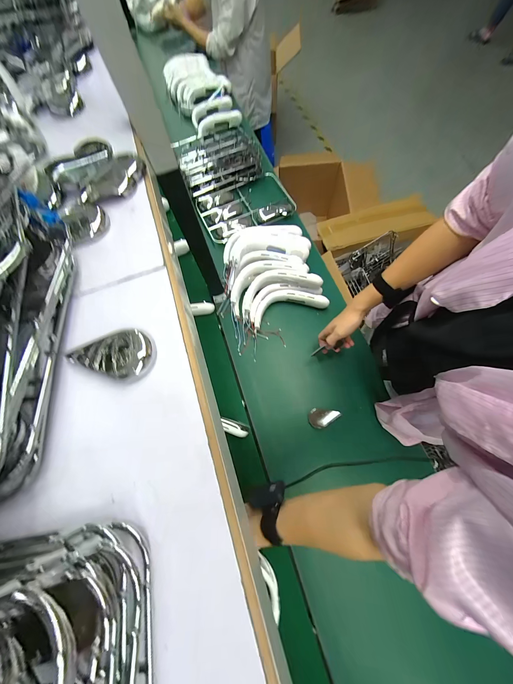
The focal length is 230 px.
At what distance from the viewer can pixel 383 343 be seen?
0.593m

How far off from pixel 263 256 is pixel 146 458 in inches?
24.18

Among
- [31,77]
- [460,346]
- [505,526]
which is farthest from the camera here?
[31,77]

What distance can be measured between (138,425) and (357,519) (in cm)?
30.4

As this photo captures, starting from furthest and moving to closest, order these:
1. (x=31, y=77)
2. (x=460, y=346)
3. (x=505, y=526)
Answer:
(x=31, y=77), (x=460, y=346), (x=505, y=526)

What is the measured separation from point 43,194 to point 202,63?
155.0 cm

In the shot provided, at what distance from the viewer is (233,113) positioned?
103.4cm

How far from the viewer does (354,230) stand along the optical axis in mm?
1277

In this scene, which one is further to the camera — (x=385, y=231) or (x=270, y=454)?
(x=385, y=231)

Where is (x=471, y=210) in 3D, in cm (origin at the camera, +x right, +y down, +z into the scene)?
(30.5, -18.7, 33.0)

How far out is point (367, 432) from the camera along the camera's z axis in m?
0.575

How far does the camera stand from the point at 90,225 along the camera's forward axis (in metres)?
0.271

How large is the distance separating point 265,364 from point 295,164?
1552 mm

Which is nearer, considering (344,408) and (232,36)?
(344,408)

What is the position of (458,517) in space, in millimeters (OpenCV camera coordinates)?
(168, 146, 193)

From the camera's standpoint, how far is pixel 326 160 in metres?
1.576

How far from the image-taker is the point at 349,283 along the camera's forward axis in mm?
1253

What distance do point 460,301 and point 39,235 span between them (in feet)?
1.425

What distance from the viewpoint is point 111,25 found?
0.267m

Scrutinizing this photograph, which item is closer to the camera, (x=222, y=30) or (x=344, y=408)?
(x=344, y=408)

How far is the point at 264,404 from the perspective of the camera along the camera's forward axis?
0.634 m

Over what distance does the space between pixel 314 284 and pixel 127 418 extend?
1.993 feet

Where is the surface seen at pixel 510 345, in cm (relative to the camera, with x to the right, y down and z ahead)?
(20.9, 0.3, 19.1)
